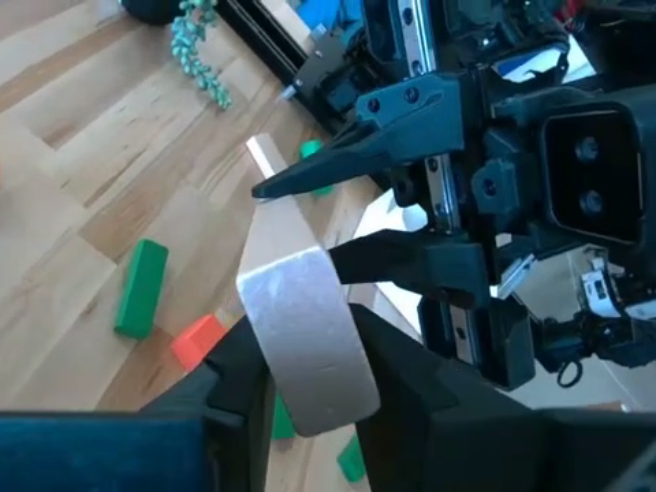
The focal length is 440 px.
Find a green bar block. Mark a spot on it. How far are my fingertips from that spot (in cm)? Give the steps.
Where the fingertips would meet: pixel (314, 327), depth ≈ 11.0 cm
Green bar block: pixel (141, 293), depth ≈ 32.8 cm
Forward = object depth - fingertip depth = 32.8 - 11.0 = 21.8 cm
Right of the fingertips ≈ -10.7 cm
Down from the fingertips ≈ 1.3 cm
Total distance = √(forward² + right² + down²) = √(21.8² + (-10.7)² + 1.3²) = 24.3 cm
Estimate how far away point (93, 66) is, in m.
0.401
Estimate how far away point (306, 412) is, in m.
0.075
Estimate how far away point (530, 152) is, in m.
0.173
